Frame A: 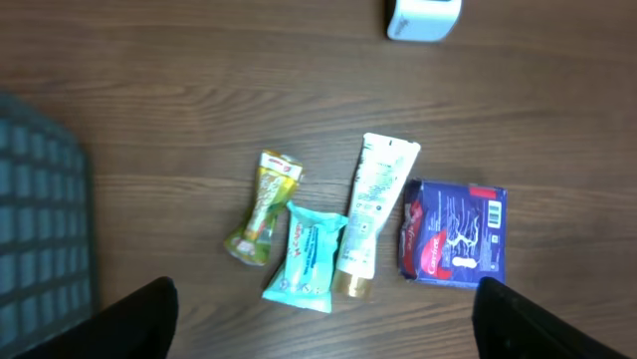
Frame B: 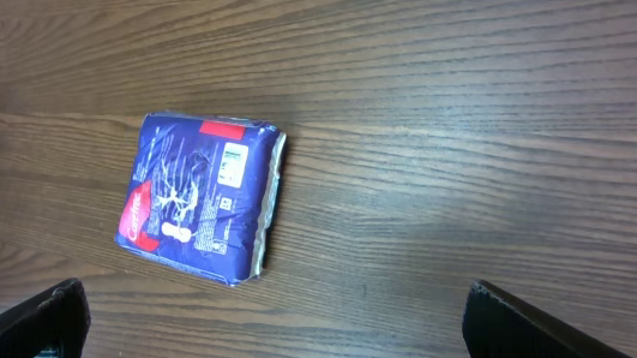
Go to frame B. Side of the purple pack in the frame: left.
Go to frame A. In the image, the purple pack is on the right.
